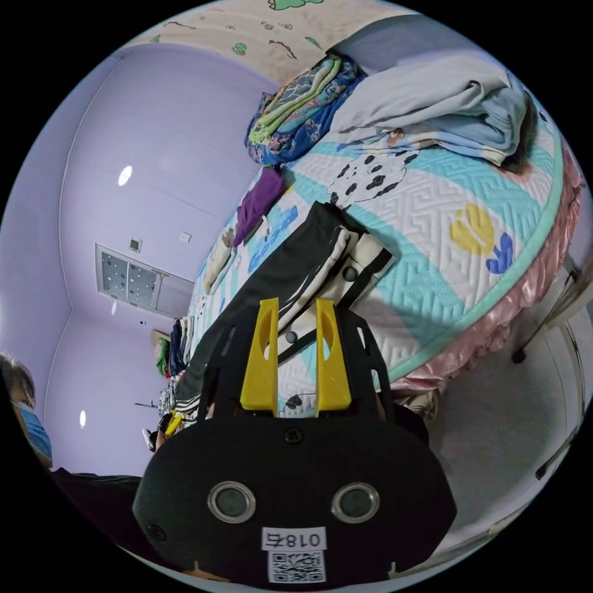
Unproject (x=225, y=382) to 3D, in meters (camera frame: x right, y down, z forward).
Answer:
(-0.030, 0.034, 0.065)

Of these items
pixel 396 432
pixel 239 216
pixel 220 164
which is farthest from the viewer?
pixel 220 164

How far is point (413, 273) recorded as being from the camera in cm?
13.3

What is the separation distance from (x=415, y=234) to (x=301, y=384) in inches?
8.24

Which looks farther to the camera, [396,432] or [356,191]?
[356,191]

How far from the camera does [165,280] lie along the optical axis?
1.571m

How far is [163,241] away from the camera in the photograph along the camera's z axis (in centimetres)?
126.9

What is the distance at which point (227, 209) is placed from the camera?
125.2cm

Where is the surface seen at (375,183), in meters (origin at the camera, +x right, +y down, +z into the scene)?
(0.111, -0.169, 0.201)

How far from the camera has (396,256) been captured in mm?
145

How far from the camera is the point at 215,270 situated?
0.682 metres

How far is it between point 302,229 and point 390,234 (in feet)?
0.546

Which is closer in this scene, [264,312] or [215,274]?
[264,312]

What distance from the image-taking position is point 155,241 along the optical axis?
1.239 meters

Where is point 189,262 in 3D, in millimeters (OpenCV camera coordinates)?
(-1058, -393, 1505)

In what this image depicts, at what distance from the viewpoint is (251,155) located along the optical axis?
90.5cm

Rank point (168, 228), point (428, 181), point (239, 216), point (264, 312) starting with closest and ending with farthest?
1. point (264, 312)
2. point (428, 181)
3. point (239, 216)
4. point (168, 228)

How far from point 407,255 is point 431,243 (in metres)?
0.025

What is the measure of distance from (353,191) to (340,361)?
275 mm

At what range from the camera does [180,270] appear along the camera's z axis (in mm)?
1542

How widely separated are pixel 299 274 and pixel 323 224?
0.082 m

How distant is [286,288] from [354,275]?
137 millimetres

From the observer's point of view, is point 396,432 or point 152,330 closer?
point 396,432
